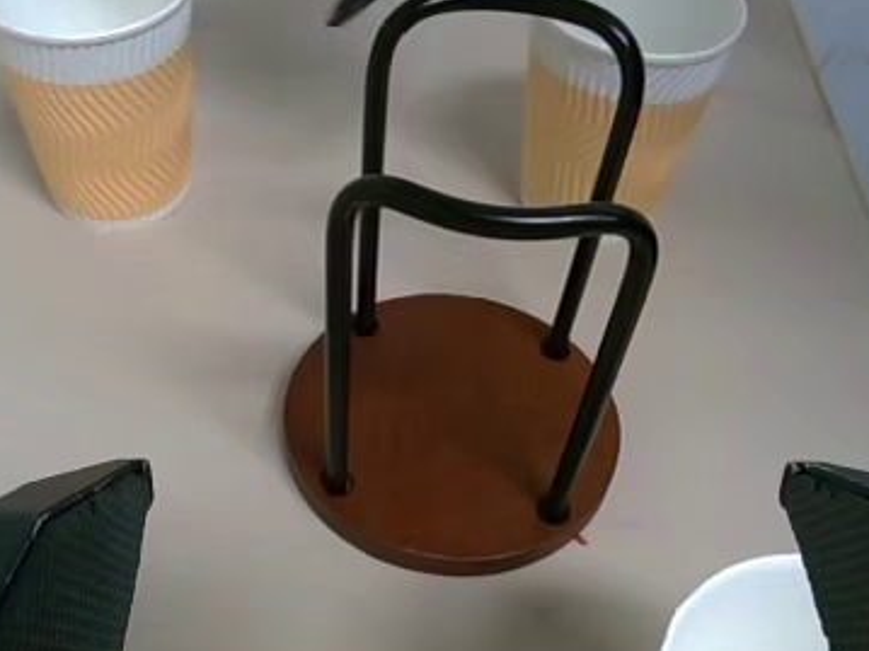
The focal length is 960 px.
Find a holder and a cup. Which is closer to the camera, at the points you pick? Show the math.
Holder: pixel (458, 390), depth ≈ 30.4 cm
Cup: pixel (83, 8), depth ≈ 33.6 cm
Comparison: 30.4 < 33.6
Closer to the camera: holder
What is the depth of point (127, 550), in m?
0.097
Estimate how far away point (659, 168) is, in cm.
33.1
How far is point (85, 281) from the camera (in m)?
0.342
